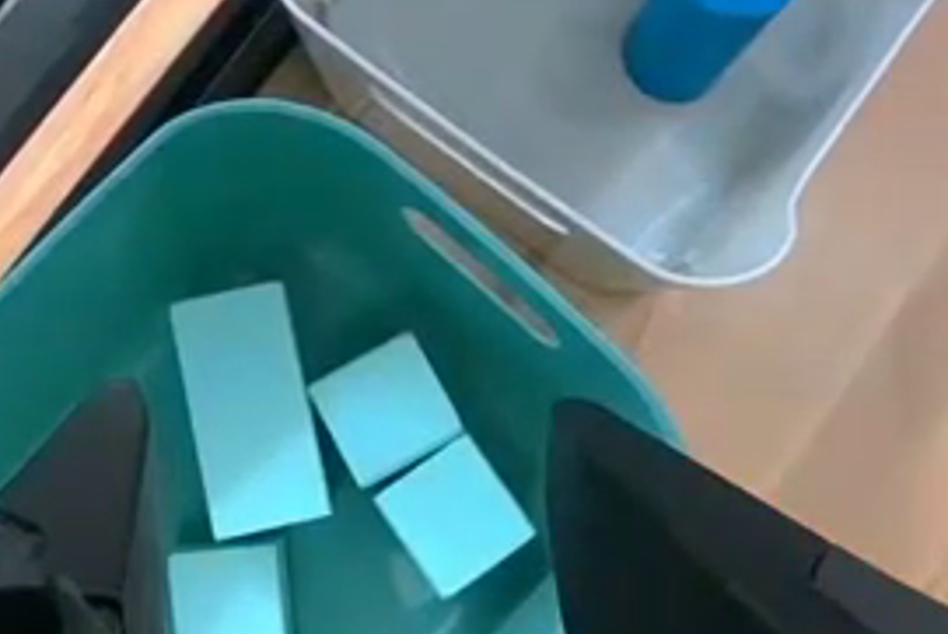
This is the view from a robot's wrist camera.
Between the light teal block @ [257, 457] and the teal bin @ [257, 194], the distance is 6.5 centimeters.
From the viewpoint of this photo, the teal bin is 28.4 centimeters away.
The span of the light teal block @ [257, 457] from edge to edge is 2.9 centimeters.
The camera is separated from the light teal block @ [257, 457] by 28.0 centimeters.
